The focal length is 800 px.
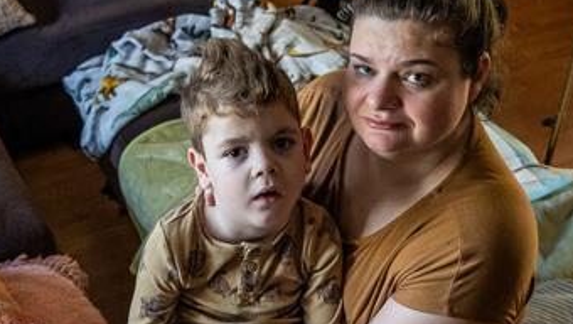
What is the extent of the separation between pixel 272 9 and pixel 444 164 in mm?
1491

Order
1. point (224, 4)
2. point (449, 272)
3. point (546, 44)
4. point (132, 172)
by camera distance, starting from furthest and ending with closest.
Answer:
point (546, 44)
point (224, 4)
point (132, 172)
point (449, 272)

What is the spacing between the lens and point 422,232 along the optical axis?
1008 mm

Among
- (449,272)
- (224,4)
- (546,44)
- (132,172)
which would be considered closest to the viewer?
(449,272)

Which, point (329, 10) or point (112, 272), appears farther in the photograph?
point (329, 10)

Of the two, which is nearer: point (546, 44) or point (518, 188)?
point (518, 188)

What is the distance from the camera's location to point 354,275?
1.09 m

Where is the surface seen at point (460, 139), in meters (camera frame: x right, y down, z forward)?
(0.23, -0.03, 1.05)

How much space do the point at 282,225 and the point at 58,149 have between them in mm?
1831

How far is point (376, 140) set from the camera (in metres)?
1.03

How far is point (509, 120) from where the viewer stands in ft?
9.47

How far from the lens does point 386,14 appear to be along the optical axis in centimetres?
100

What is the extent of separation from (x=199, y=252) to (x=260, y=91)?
9.3 inches

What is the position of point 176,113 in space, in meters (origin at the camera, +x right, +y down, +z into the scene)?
(-0.29, -0.12, 2.08)

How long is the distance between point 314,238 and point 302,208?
5 centimetres

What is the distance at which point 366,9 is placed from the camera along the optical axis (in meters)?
1.03

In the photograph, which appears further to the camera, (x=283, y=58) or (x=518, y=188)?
(x=283, y=58)

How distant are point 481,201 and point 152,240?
43cm

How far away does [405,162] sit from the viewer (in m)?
1.07

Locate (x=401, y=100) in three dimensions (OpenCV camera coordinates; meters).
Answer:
(0.14, -0.08, 1.00)

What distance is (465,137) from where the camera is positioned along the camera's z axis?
1.06 metres

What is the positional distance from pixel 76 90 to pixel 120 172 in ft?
1.75

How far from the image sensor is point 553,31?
345 centimetres
